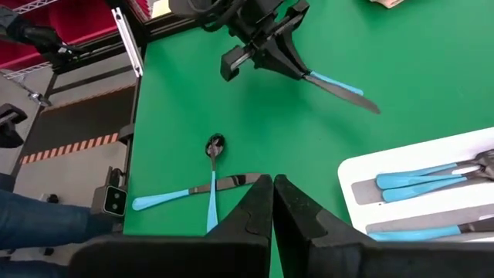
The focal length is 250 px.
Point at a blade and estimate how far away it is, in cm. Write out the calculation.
Location: (340, 92)
Edges: (304, 76), (378, 109)
Span in pixels = √((378 − 304)² + (109 − 76)²) = 81 px
Actual span ≈ 12.0 cm
Depth = focal length × actual span ÷ span in pixels = 250 × 12.0 ÷ 81 = 37.0 cm
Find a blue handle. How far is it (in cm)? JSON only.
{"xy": [143, 201], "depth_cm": 41.7}
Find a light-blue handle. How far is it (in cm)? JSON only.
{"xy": [397, 194], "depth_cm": 31.8}
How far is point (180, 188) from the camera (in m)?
0.41
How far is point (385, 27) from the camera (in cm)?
46.6
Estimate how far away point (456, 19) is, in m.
0.43
